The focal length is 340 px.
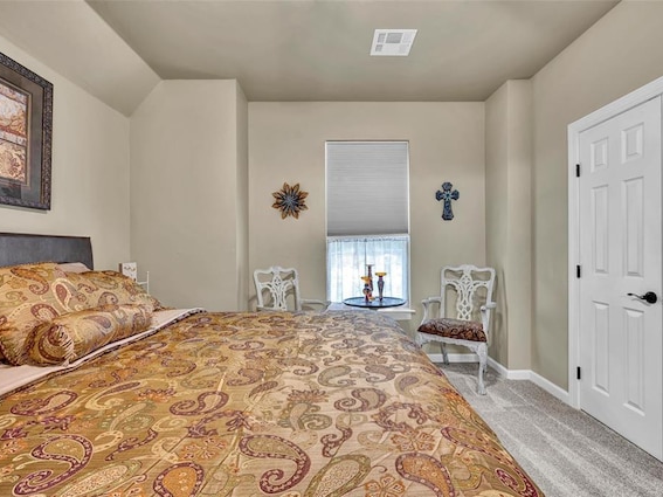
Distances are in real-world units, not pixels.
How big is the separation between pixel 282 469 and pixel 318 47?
116 inches

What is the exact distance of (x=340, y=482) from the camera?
66 cm

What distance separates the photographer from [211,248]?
11.1 ft

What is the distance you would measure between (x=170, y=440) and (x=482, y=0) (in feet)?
9.36

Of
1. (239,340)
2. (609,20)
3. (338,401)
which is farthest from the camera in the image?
(609,20)

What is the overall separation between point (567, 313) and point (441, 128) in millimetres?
2322

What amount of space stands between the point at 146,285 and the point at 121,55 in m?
1.99

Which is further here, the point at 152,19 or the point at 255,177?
the point at 255,177

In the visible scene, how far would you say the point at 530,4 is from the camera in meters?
2.25

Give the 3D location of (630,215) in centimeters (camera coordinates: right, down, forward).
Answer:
(198, -22, 218)

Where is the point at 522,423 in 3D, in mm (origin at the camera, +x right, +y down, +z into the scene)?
(1405, 1290, 2465)

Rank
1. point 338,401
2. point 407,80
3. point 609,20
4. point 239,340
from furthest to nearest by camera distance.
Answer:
point 407,80 > point 609,20 > point 239,340 > point 338,401

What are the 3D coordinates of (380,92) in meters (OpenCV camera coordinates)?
(0.52, -1.64, 3.61)

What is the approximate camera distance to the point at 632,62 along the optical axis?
216cm

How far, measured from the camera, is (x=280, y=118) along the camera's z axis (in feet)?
12.8

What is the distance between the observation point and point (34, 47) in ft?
7.58

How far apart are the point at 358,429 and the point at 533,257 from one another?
3138 mm

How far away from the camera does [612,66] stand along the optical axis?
231 cm

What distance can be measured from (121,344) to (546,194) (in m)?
3.39

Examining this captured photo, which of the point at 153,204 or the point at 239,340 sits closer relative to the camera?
the point at 239,340

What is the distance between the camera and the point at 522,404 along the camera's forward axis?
2787 mm

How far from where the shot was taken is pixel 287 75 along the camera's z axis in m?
3.27

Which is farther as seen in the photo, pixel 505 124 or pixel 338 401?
pixel 505 124
